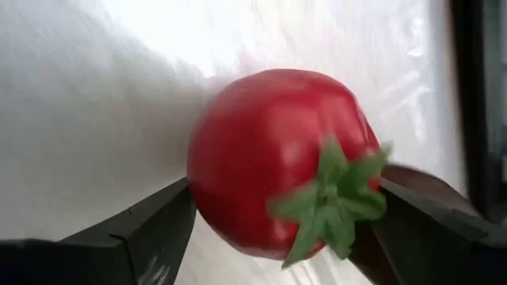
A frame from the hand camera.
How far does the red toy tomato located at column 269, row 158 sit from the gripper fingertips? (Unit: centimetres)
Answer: roughly 4.1 cm
